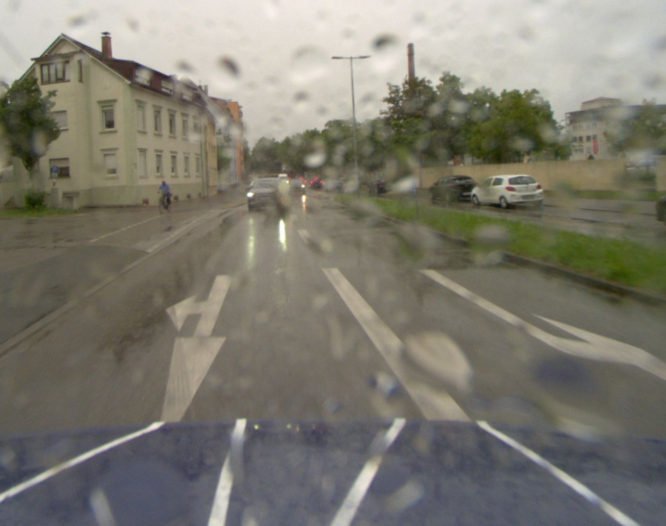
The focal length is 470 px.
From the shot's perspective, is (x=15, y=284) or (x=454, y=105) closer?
(x=15, y=284)

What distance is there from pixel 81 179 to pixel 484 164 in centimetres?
3062

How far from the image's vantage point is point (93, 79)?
30.0m

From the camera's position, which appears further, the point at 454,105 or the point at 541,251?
the point at 454,105

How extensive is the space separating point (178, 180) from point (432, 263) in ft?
108

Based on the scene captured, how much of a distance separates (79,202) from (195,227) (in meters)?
14.9

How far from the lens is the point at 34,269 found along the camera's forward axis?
8.60 metres

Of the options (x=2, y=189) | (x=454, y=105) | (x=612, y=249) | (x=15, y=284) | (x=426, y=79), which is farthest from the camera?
(x=454, y=105)

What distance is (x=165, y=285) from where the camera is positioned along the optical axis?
7.35m

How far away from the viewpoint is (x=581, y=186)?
30803 mm

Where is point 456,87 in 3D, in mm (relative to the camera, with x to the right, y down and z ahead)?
(14409, -21080, 57613)

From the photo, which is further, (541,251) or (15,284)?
(541,251)

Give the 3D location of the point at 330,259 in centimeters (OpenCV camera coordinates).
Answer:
(-14, -9, 965)

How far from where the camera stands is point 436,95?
5323cm

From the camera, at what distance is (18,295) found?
6536mm

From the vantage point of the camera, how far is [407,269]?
344 inches

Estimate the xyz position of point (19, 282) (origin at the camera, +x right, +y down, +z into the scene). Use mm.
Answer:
(-5417, 407, 7413)

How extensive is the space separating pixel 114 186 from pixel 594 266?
31.0 meters

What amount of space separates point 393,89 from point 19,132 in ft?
134

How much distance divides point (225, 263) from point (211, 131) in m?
42.5

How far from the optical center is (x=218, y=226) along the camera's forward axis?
54.5ft

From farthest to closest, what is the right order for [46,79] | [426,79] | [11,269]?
1. [426,79]
2. [46,79]
3. [11,269]

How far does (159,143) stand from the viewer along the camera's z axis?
3424 centimetres
